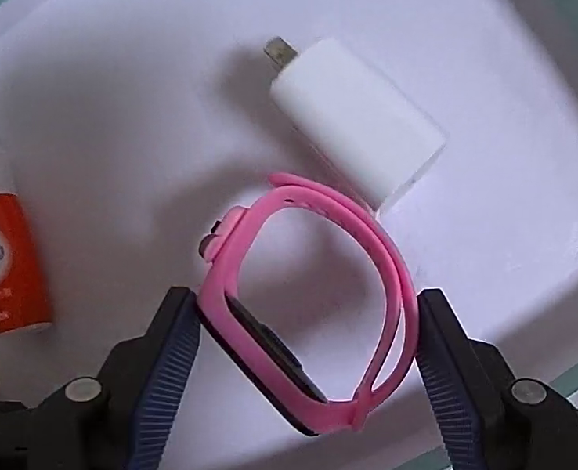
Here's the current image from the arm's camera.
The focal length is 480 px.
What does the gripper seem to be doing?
It seems to be picking up or putting down a pink wristband on a white surface.
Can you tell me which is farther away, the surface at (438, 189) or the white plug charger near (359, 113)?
The surface at (438, 189)
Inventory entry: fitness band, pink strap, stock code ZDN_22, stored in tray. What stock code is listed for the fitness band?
The stock code listed is ZDN_22.
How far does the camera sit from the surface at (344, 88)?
~114 millimeters
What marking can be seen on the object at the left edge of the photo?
It has a partly visible pale, rounded marking on its orange-red surface.
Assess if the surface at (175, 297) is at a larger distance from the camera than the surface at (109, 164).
No
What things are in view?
Pink wristband, white charger, orange-red object, black gripper fingers
